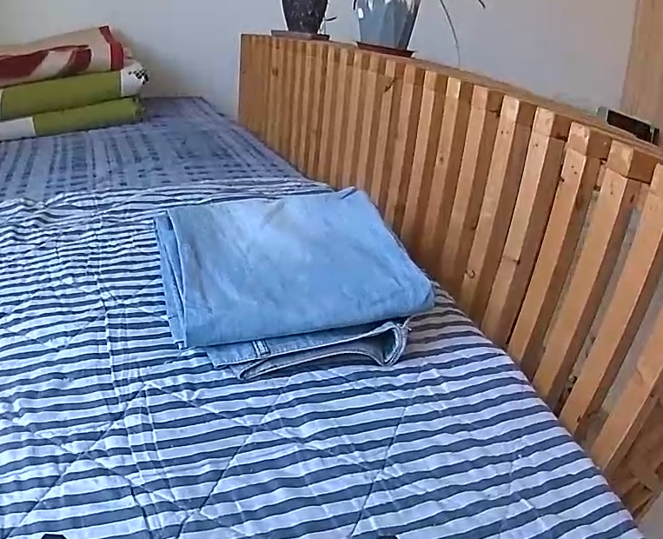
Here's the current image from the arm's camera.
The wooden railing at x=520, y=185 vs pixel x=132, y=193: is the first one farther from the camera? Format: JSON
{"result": false}
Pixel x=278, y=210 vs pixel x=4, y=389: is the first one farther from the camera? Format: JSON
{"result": true}
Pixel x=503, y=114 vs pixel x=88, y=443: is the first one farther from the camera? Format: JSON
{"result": true}
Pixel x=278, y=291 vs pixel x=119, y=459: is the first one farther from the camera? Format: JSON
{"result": true}
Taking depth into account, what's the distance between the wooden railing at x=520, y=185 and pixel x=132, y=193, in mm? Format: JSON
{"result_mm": 599}
